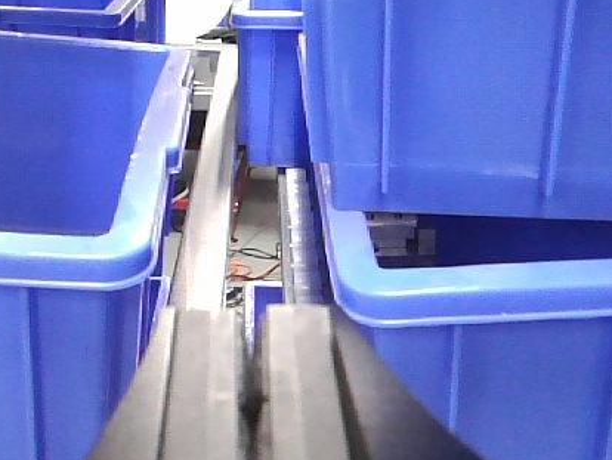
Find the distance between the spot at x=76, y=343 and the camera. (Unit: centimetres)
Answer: About 30.1 centimetres.
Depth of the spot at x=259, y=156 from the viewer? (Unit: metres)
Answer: 0.760 metres or so.
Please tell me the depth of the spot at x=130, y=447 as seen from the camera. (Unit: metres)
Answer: The camera is 0.085 metres from the spot at x=130, y=447.
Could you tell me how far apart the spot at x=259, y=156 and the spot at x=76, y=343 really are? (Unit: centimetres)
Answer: I get 47.8 centimetres.
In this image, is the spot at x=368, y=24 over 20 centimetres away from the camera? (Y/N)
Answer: Y.
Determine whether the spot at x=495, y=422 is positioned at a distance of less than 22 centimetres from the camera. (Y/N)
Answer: N.
